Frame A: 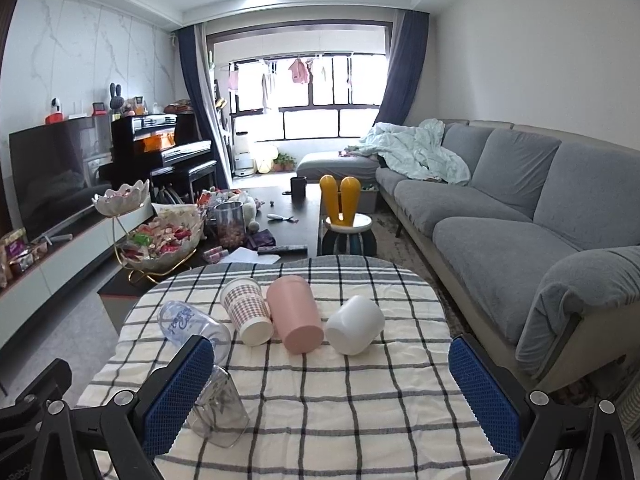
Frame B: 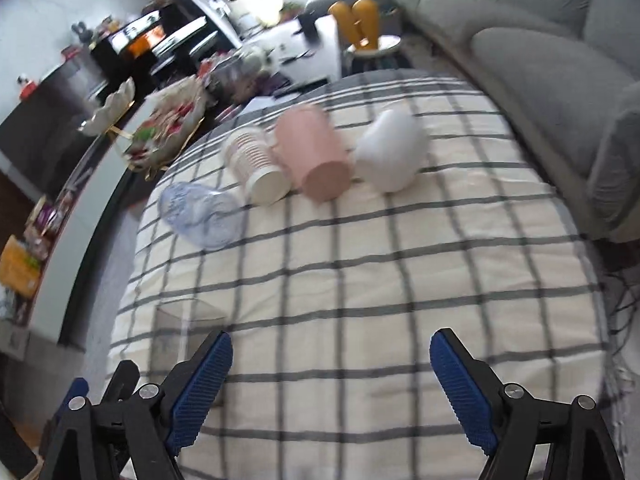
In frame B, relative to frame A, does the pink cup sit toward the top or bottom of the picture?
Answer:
top
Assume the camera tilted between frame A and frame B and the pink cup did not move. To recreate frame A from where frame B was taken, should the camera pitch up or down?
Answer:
up
